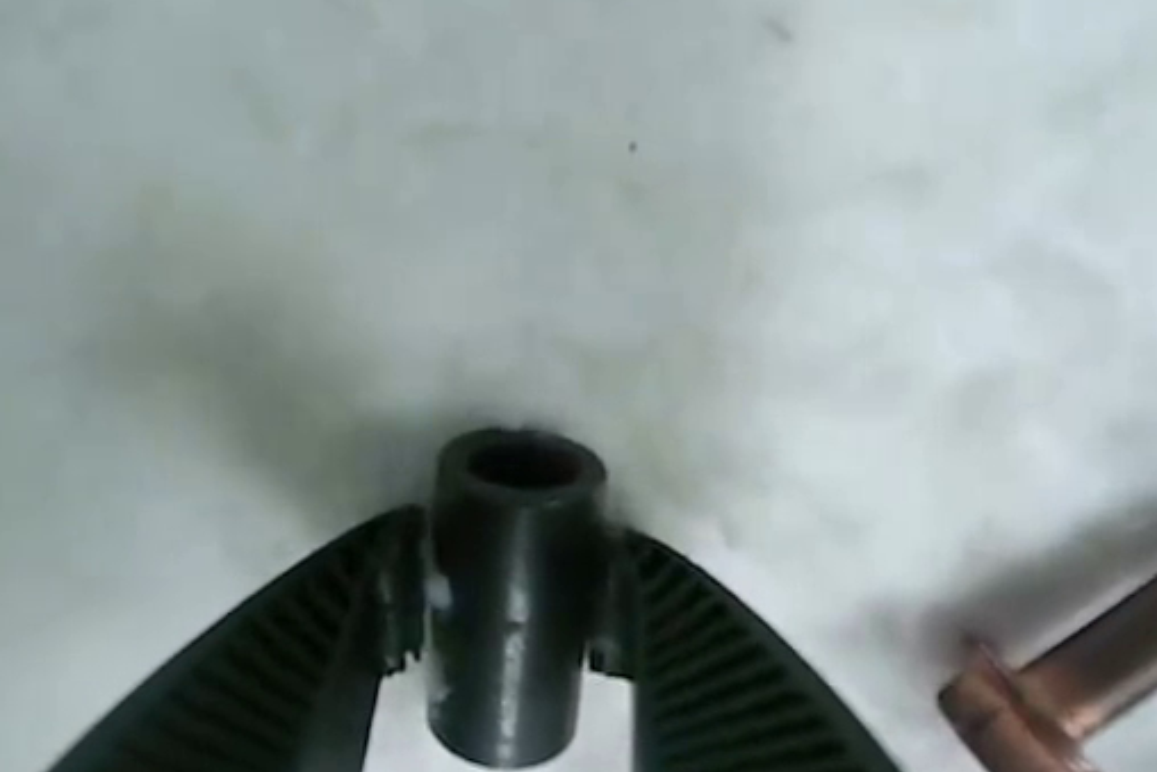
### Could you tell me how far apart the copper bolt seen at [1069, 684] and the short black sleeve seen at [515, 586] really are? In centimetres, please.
Approx. 5.9 centimetres.

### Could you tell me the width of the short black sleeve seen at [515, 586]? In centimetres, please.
Approx. 1.9 centimetres.

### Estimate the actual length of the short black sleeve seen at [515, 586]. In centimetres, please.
Approx. 3.9 centimetres.

